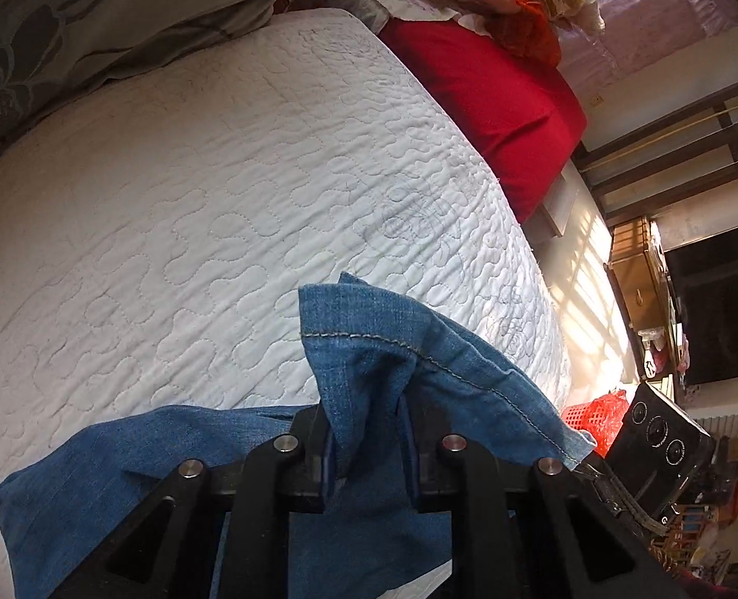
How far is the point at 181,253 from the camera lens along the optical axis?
0.616 ft

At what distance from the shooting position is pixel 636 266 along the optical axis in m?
2.036

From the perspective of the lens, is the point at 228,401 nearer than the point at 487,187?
Yes

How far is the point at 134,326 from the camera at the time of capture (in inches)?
6.47

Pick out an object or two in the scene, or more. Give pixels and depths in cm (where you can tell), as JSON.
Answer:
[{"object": "bed", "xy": [220, 210], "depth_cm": 20.5}, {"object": "pants", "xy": [364, 370]}]

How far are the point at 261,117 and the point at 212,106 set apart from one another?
1.84 inches

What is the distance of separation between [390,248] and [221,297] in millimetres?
144

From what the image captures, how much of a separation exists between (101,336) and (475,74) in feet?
2.025

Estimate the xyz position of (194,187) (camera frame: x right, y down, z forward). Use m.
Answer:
(-0.129, -0.083, 0.198)

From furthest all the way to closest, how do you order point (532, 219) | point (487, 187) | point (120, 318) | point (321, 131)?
point (532, 219)
point (487, 187)
point (321, 131)
point (120, 318)

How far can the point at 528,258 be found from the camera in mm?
378

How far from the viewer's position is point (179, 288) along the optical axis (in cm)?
18.4

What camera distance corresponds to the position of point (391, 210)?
0.903 feet

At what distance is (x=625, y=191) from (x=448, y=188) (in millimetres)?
3353

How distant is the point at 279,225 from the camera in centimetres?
22.6

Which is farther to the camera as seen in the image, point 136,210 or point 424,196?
point 424,196

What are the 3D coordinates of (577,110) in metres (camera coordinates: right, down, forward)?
(0.644, -0.586, 0.690)

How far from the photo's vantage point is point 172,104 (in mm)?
196
